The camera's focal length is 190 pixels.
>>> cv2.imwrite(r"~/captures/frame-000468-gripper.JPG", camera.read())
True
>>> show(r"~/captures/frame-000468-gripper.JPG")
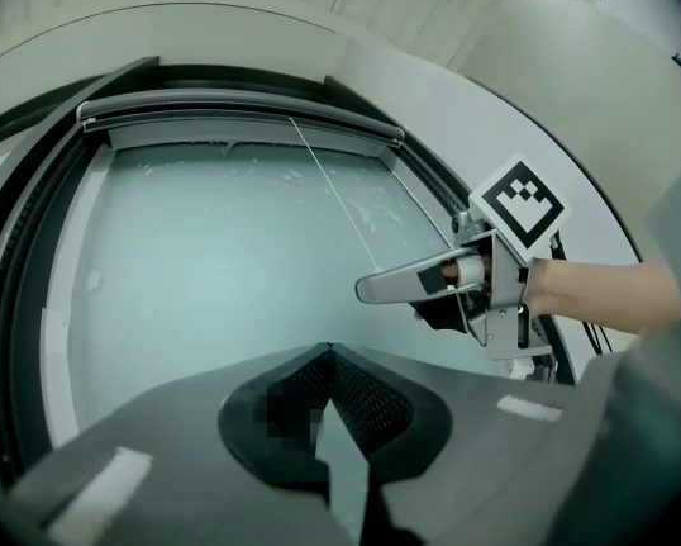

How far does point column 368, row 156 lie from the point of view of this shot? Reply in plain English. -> The depth is 64.2 cm.
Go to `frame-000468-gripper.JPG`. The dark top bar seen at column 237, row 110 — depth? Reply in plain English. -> 31.6 cm, roughly.
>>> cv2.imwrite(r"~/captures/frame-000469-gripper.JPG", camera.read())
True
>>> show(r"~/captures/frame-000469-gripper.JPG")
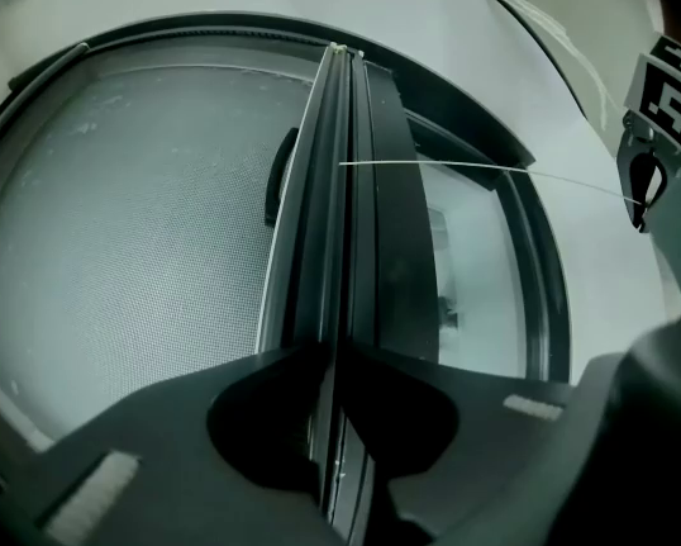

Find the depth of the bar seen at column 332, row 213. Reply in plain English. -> Somewhere near 12.1 cm.
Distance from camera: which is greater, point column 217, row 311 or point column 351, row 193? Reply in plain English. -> I'd go with point column 217, row 311.
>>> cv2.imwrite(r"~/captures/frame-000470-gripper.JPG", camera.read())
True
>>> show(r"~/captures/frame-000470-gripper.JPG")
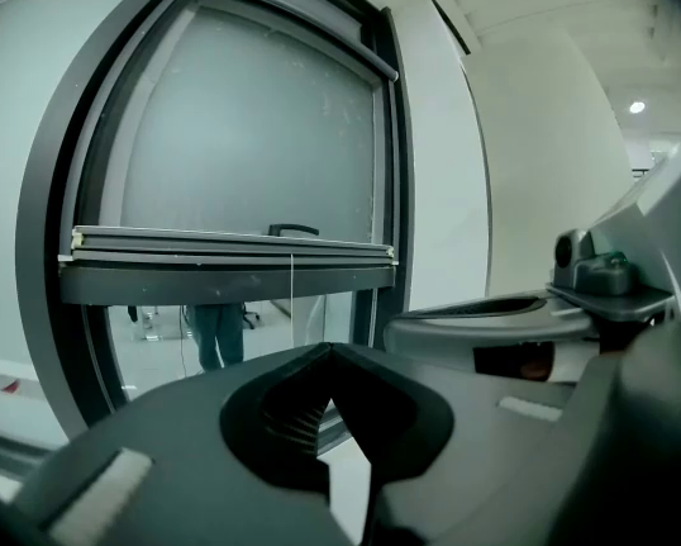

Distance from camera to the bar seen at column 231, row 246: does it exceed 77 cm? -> no
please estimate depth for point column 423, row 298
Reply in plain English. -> About 72.0 cm.
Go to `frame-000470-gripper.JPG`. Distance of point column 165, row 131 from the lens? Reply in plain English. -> Point column 165, row 131 sits about 29.1 cm away.
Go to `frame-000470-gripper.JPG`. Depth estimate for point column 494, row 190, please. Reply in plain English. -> The camera is 52.8 cm from point column 494, row 190.
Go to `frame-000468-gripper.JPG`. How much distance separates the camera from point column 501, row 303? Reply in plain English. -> Maybe 13.0 cm.
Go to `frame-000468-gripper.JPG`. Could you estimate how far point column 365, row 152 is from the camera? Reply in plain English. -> It's 62.2 cm away.
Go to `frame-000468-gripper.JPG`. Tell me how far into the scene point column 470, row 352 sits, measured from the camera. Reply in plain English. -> That's 35.9 cm.
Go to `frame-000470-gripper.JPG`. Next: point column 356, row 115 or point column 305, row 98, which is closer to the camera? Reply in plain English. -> Going with point column 305, row 98.
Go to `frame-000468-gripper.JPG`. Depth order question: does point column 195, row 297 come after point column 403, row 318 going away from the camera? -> no
